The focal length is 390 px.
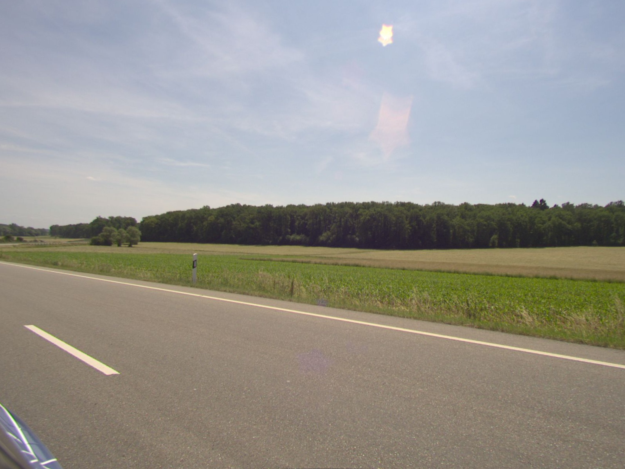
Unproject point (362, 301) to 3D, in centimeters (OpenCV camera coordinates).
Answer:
(212, 266, 1613)

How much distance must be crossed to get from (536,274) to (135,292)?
54302 mm

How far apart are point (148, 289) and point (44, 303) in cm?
309

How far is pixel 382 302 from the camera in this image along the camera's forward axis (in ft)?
56.2

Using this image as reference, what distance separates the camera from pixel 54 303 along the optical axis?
9552mm

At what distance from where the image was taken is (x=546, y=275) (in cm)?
5250

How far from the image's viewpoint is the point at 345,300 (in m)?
18.4

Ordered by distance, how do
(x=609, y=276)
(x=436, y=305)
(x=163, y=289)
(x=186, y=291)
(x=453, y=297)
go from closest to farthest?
(x=186, y=291) → (x=163, y=289) → (x=436, y=305) → (x=453, y=297) → (x=609, y=276)

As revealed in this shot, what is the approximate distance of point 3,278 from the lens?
1725 centimetres

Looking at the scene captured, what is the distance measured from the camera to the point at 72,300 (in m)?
10.1

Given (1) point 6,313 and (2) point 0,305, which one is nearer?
(1) point 6,313

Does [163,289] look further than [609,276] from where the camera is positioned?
No

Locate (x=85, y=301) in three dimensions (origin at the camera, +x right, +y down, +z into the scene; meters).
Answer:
(-5.58, 1.59, 9.86)

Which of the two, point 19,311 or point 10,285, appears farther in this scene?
point 10,285

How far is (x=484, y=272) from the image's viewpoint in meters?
56.8

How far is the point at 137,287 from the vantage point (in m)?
12.9

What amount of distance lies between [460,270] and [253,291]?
5335 centimetres

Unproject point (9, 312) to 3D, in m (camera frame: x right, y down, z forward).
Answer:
(-6.32, 1.58, 8.42)

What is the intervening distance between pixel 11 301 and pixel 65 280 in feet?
19.0

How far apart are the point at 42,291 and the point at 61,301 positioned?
8.75ft

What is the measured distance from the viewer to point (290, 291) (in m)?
12.0

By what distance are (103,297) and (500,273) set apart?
55509 mm

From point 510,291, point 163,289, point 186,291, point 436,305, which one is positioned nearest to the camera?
point 186,291
